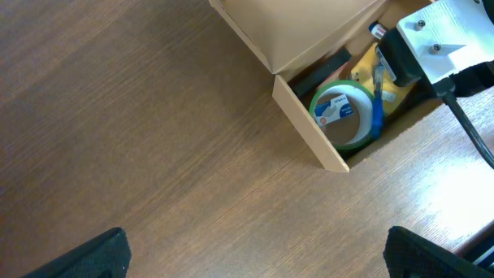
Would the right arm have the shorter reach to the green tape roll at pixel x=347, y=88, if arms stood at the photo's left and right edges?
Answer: Yes.
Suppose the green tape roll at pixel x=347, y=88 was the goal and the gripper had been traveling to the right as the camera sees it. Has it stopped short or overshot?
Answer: Stopped short.
